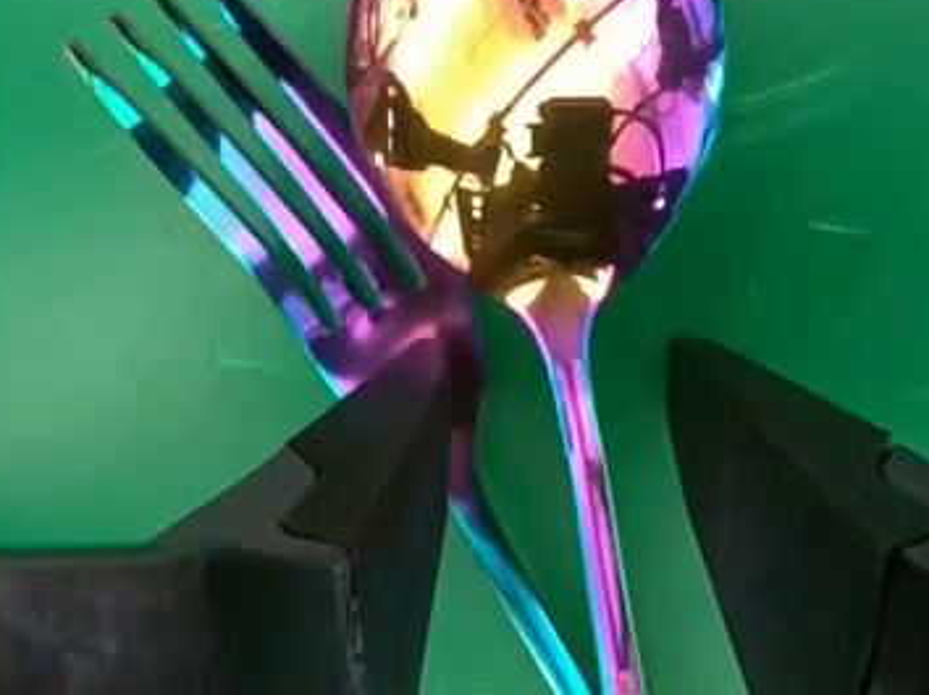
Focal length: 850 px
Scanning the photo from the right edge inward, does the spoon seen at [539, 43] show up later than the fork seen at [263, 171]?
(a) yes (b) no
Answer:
(b)
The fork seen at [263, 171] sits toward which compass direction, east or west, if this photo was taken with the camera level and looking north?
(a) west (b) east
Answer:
(a)
